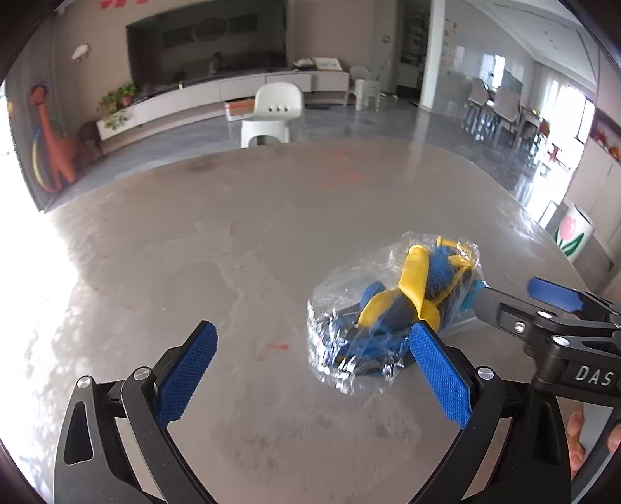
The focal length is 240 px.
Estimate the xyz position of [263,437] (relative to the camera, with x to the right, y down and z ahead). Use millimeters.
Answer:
(-29, 107, 111)

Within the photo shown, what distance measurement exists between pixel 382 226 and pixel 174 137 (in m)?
2.30

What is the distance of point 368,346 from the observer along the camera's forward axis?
0.11 meters

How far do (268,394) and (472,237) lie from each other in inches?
10.66

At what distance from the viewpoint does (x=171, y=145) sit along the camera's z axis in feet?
5.24

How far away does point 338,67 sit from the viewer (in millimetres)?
1964

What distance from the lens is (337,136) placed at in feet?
5.21

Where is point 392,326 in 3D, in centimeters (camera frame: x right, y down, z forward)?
(4.0, 3.4, 11.3)

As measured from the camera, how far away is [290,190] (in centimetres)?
28.1

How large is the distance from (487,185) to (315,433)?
466 mm

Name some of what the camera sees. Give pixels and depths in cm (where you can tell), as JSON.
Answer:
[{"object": "orange dinosaur toy", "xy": [54, 144]}, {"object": "grey table", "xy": [233, 252], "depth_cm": 21.1}, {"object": "clear plastic bag", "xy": [392, 310]}, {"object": "white plastic chair", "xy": [272, 113], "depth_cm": 113.3}, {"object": "long low cabinet", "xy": [217, 97], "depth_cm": 174.0}]

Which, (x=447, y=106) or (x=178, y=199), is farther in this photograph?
(x=447, y=106)

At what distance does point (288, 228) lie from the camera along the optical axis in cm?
23.4

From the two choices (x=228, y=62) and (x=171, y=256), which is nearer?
(x=171, y=256)

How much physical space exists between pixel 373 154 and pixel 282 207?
21.8 centimetres

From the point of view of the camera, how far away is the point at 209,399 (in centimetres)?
12.3

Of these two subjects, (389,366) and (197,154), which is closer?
(389,366)

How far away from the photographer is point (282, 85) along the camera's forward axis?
1040mm
